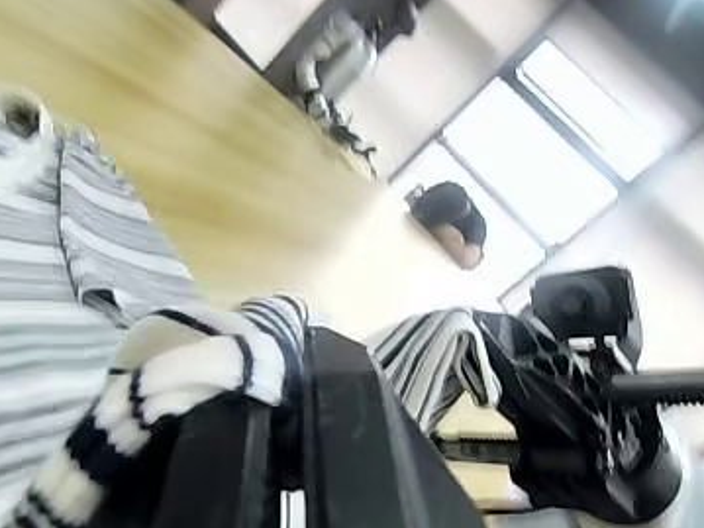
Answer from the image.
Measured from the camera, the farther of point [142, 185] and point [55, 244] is point [142, 185].
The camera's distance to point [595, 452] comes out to 27.0 cm.
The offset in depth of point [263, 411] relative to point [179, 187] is -41.1 cm.
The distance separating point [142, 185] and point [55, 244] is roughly 14.8 cm.
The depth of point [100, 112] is 46.0 cm.
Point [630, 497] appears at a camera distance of 27.9 cm.
